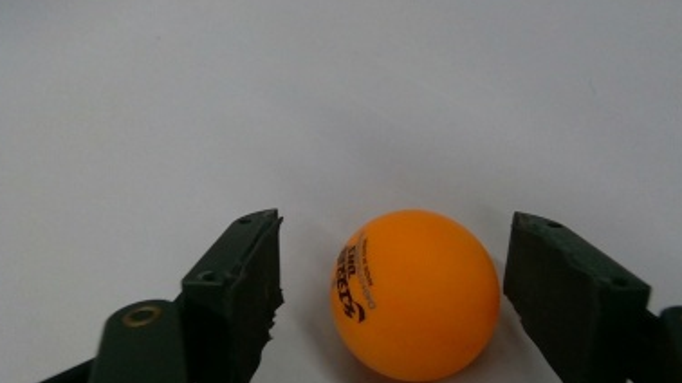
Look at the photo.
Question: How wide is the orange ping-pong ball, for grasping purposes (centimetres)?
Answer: Around 3.7 cm

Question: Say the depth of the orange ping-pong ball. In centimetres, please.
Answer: Around 7.9 cm

